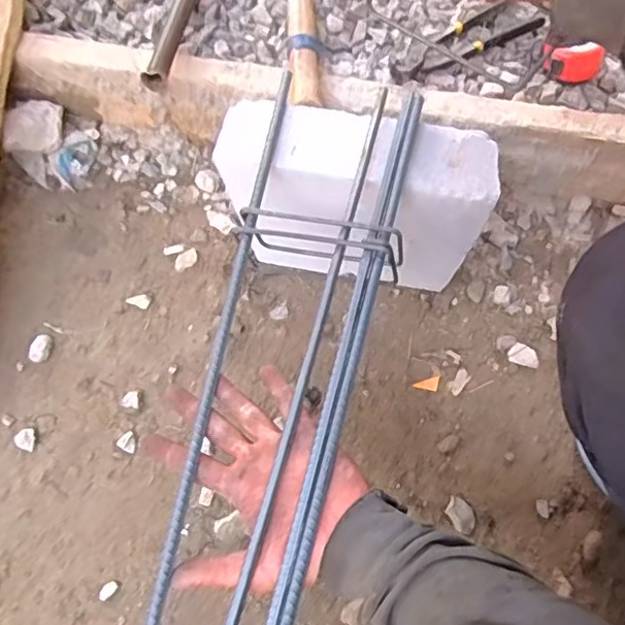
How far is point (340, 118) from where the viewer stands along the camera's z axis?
0.580 metres

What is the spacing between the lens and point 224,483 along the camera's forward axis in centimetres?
42.4

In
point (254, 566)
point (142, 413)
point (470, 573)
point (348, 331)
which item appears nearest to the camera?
point (470, 573)

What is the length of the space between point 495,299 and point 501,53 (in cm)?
32.0

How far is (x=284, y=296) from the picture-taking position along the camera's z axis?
2.410ft

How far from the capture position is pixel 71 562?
0.624m

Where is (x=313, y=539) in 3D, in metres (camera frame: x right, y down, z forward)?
(0.002, 0.160, 0.391)

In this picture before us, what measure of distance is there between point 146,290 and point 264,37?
0.351 meters

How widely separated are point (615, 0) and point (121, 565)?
64.6cm

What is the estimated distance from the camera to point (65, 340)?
74.5cm

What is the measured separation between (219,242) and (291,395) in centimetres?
37.0

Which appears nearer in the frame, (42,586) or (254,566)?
(254,566)

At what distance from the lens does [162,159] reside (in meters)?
0.838

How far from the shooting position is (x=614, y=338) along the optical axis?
256 millimetres

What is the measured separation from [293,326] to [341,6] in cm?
41.8

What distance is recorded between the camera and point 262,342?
712 millimetres

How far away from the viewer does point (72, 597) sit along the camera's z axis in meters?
0.607

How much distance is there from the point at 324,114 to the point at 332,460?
1.126 ft

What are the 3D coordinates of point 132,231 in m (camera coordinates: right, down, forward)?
(-0.225, -0.099, 0.800)

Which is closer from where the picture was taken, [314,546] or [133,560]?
[314,546]

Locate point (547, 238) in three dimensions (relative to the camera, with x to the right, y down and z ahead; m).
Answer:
(0.309, -0.095, 0.729)

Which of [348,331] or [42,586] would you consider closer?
[348,331]

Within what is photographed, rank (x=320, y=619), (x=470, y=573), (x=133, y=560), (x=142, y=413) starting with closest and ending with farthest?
(x=470, y=573)
(x=320, y=619)
(x=133, y=560)
(x=142, y=413)
